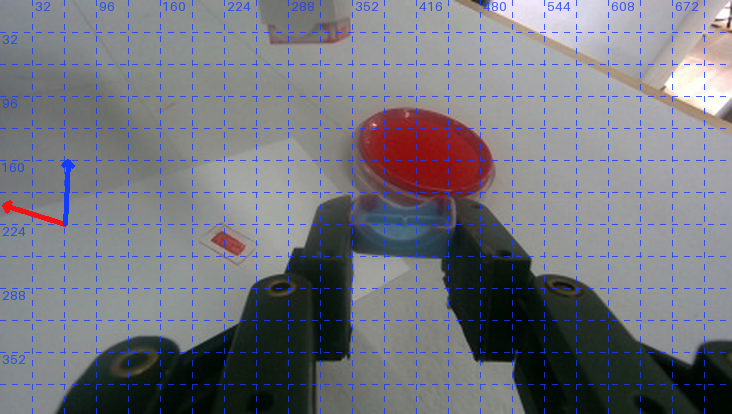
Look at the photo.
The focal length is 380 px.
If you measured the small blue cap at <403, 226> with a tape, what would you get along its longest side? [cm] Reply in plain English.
Probably 2.2 cm.

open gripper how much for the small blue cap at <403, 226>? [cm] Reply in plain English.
Approximately 1.1 cm.

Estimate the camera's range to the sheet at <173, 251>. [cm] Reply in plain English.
It's roughly 15.2 cm from the lens.

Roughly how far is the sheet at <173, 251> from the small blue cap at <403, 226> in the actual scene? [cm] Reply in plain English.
11.3 cm or so.

